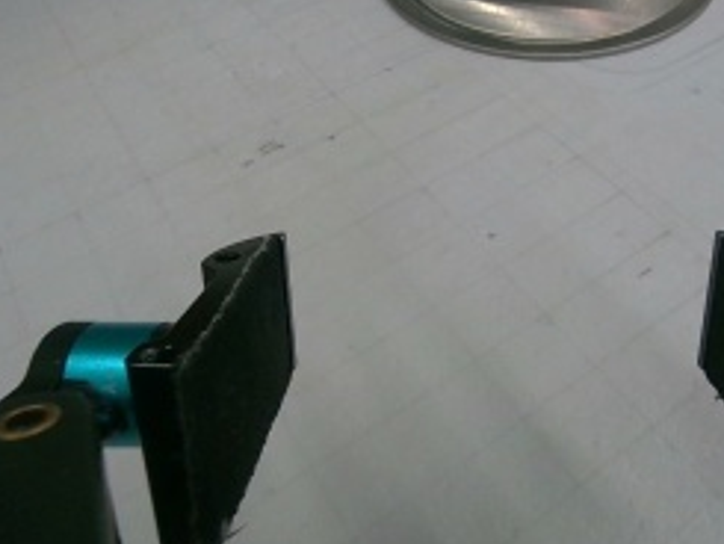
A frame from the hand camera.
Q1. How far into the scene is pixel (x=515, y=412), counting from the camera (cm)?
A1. Approx. 15.4 cm.

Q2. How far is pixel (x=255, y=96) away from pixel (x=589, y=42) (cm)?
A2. Approx. 12.6 cm.

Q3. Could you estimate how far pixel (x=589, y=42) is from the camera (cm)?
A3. Approx. 23.1 cm.

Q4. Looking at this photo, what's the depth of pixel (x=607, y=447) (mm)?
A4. Approx. 146 mm.

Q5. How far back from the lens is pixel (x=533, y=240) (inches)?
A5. Approx. 7.2 in.

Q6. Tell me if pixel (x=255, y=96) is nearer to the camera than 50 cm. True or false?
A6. True.

